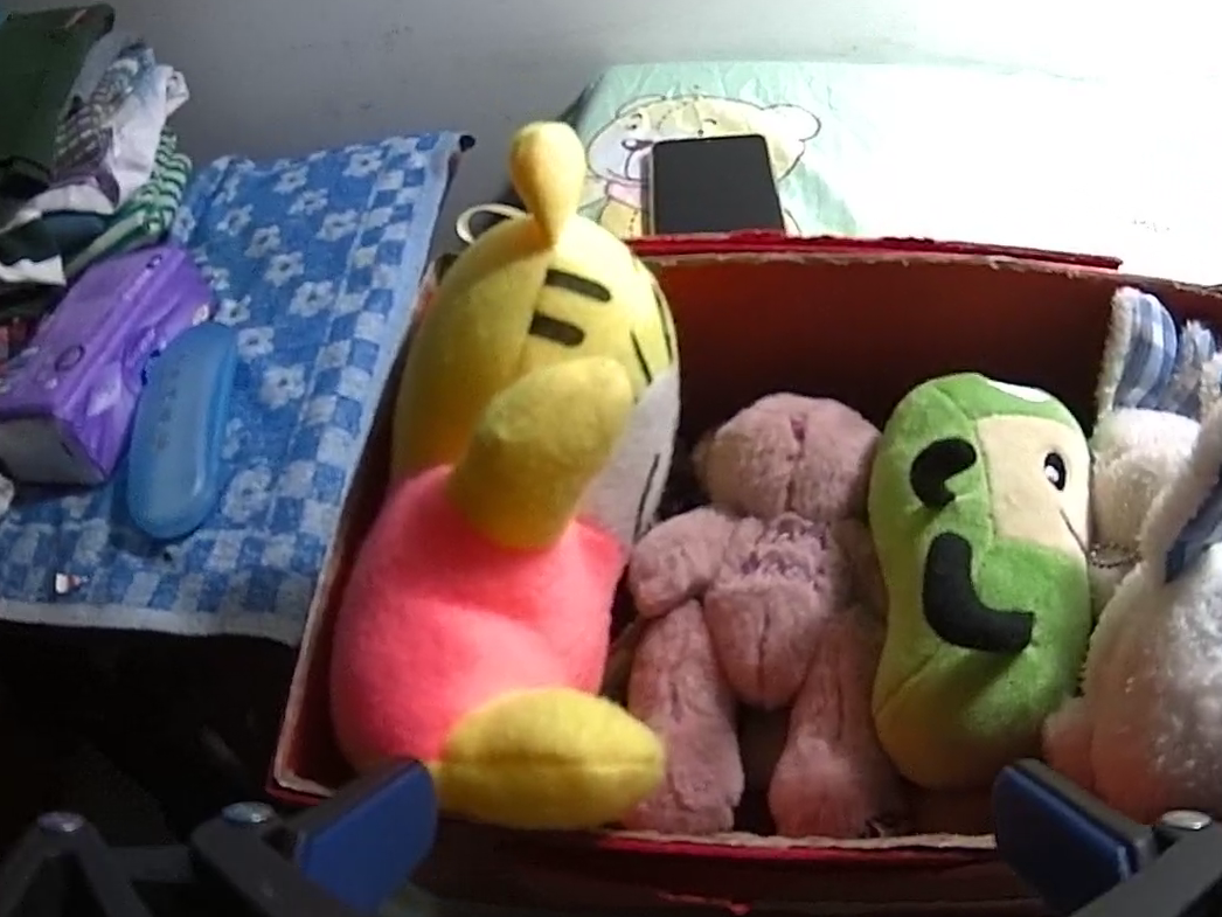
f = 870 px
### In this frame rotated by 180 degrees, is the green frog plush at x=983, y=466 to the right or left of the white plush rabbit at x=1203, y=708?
Right.

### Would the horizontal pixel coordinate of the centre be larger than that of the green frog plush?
No.

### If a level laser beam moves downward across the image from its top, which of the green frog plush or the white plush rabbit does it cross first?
The green frog plush.

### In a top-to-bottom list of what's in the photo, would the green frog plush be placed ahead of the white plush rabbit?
Yes.

